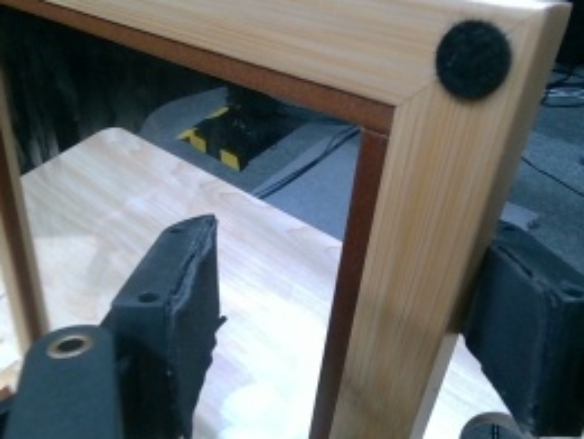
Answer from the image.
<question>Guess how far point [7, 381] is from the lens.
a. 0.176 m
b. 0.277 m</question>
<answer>b</answer>
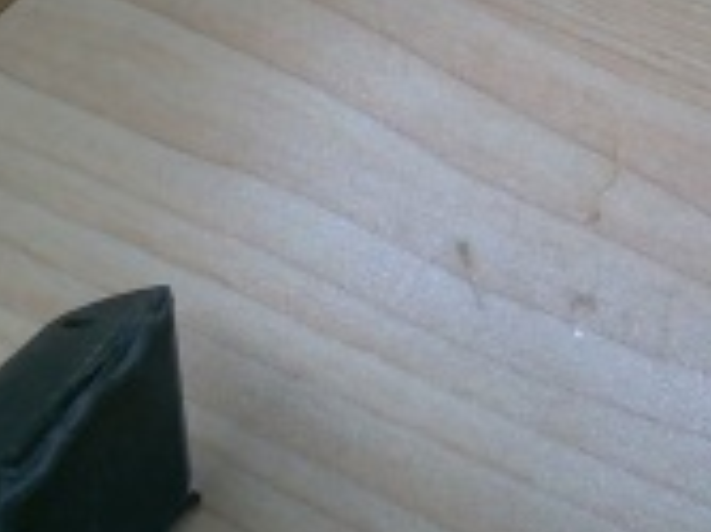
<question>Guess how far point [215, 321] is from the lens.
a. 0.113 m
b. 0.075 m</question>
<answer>a</answer>
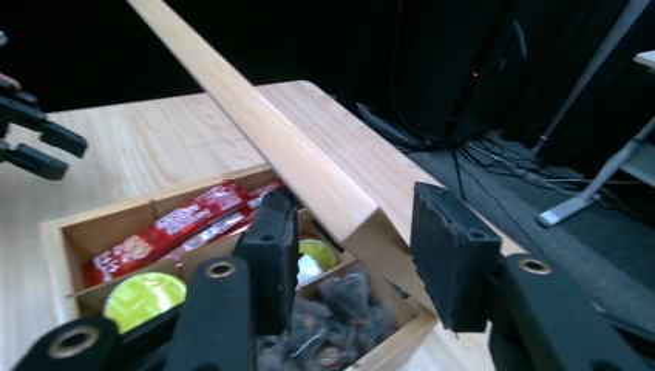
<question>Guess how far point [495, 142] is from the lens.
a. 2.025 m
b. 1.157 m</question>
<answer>a</answer>
